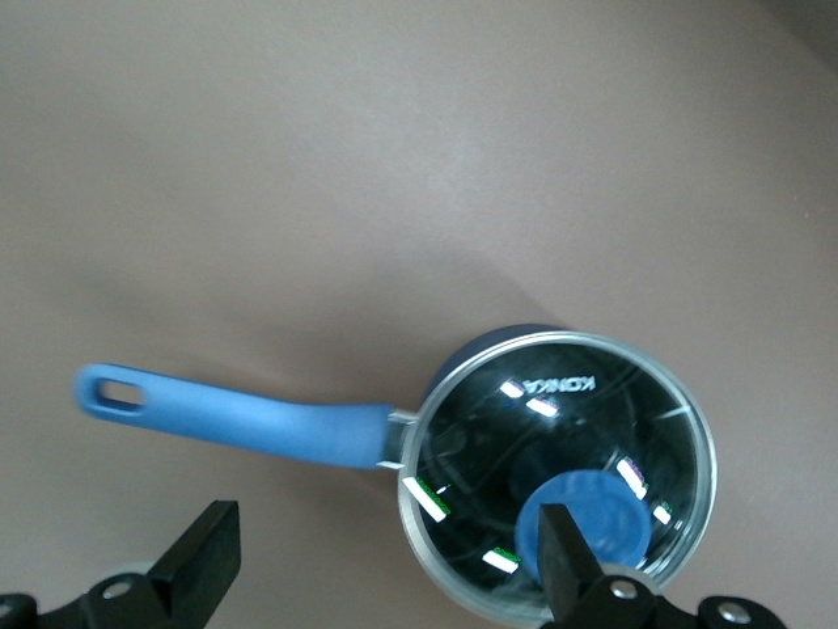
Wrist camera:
> Suppose this photo were printed on window glass so it reads correctly from indoors. Seen from outdoors, is the lid @ (x=547, y=406) to the right or left of the handle @ (x=335, y=435)?
left
> If the robot visits the handle @ (x=335, y=435) first and then the lid @ (x=547, y=406), which way does it travel between them, right or left?
right
